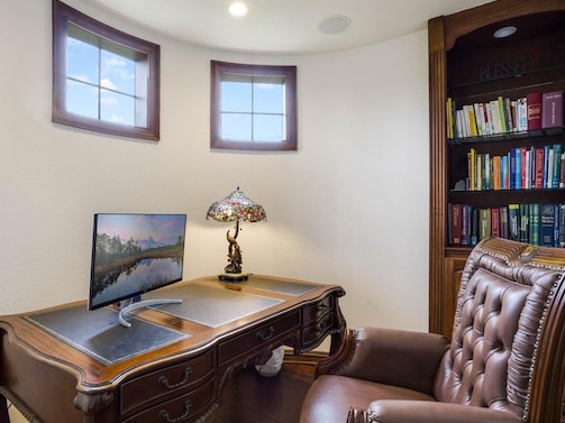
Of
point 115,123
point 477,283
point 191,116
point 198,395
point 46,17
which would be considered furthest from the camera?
point 191,116

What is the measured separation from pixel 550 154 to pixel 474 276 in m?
1.21

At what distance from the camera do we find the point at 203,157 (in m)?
2.48

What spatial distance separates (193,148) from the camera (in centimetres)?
243

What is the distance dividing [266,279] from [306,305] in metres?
0.54

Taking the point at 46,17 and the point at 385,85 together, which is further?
the point at 385,85

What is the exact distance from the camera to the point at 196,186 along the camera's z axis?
96.1 inches

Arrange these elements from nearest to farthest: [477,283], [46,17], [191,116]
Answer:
[477,283] < [46,17] < [191,116]

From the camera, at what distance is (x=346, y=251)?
8.39 ft

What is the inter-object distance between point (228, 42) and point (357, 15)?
92cm

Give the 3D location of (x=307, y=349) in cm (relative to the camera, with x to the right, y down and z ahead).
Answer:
(13, 75, 175)

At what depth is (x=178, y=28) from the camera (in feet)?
7.27

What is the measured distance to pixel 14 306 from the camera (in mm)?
1510

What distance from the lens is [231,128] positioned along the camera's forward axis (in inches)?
104

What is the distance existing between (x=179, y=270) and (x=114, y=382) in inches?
35.2

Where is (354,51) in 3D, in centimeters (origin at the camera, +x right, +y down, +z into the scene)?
(55, -124, 257)

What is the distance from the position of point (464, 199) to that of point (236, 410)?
2.10 m

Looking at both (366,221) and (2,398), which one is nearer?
(2,398)

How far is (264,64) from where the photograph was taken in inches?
104

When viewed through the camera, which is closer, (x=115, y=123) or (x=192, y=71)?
(x=115, y=123)

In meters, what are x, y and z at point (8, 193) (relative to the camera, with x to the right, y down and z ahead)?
(-1.31, -0.09, 1.49)

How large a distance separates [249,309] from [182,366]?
21.1 inches

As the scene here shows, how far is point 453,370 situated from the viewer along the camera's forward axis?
1311mm
